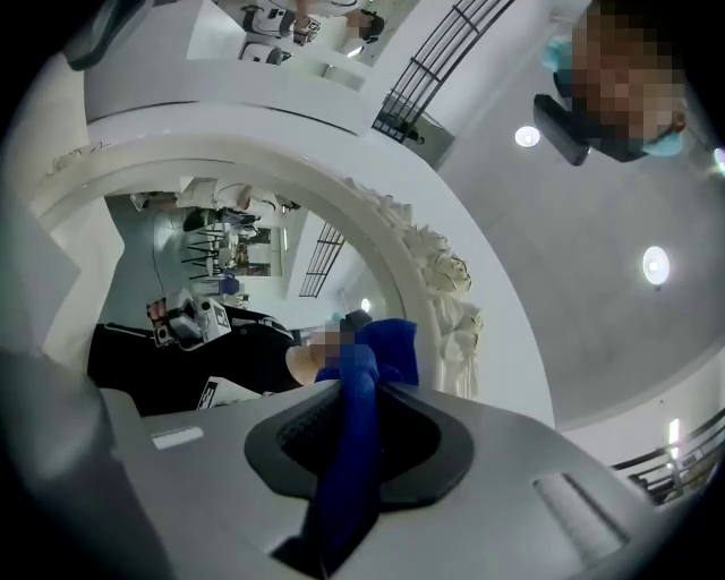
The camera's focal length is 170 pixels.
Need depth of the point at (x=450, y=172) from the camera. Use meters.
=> Approximately 3.20 m.
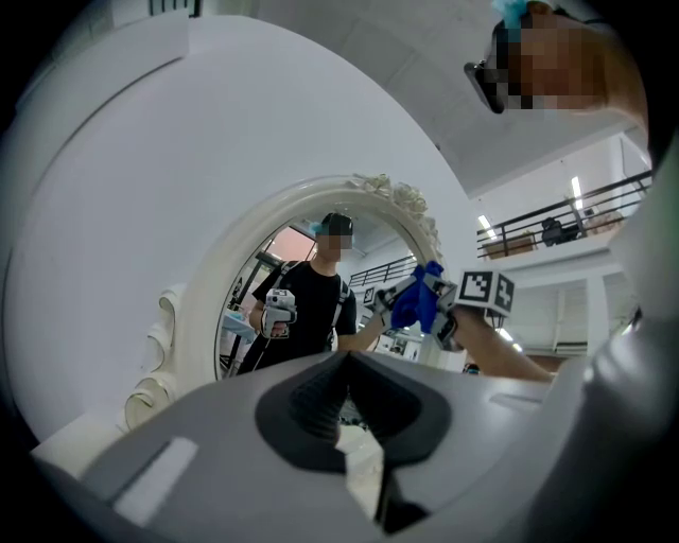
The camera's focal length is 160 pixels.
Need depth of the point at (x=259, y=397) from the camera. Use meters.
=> Approximately 0.05 m.
